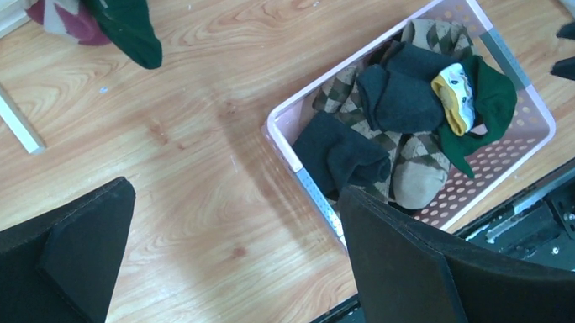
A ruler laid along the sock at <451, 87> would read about 6.9 centimetres.
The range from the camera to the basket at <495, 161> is 43.2 centimetres.
